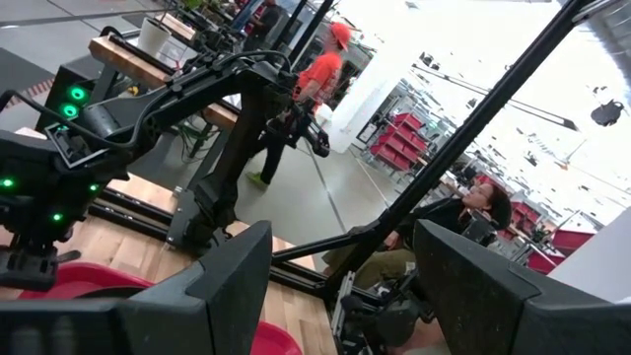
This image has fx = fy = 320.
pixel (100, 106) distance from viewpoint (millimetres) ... 387
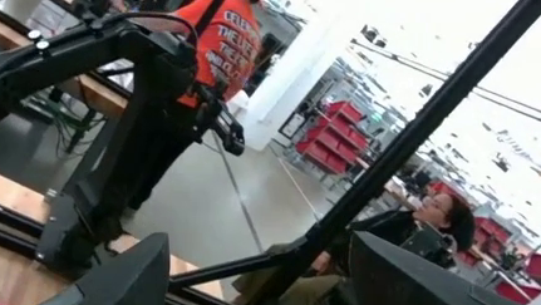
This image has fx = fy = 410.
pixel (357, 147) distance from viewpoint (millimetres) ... 5506
